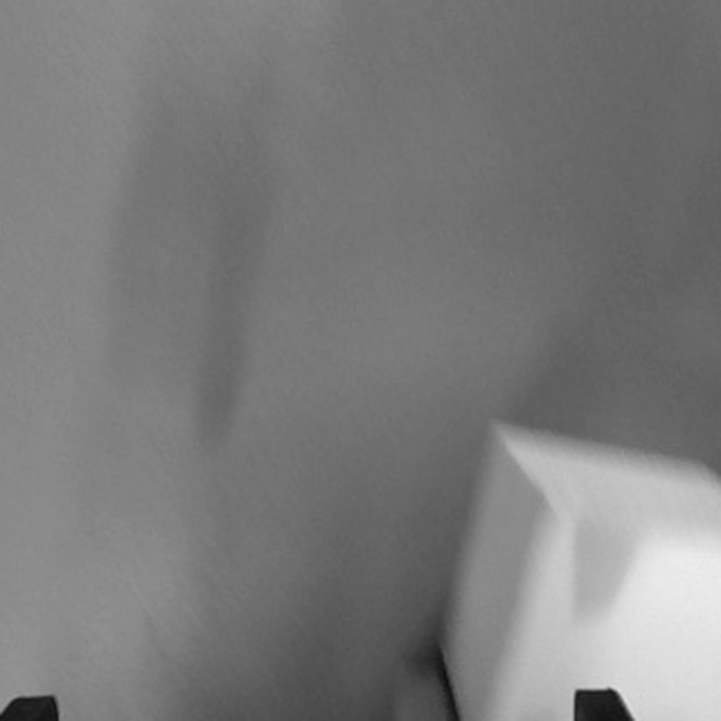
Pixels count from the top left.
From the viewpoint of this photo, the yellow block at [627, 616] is 17 cm away.
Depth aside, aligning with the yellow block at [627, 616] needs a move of 6 cm to the right and 1 cm up.
